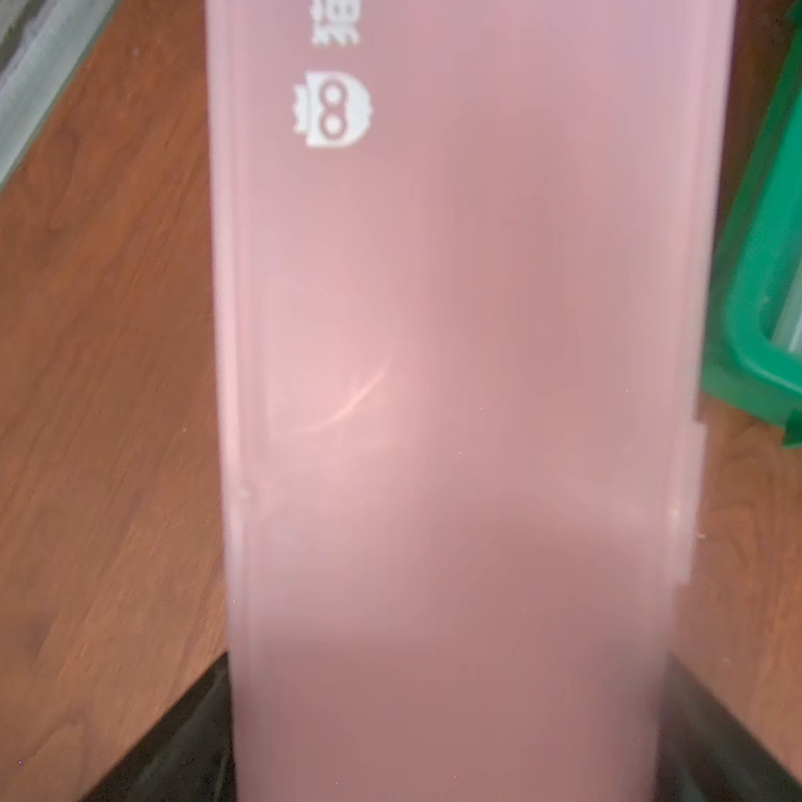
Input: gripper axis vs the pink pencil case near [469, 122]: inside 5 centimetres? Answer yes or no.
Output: No
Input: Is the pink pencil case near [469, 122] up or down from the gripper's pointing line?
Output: It's up.
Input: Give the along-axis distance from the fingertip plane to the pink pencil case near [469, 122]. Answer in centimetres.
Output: 1.3 centimetres ahead.
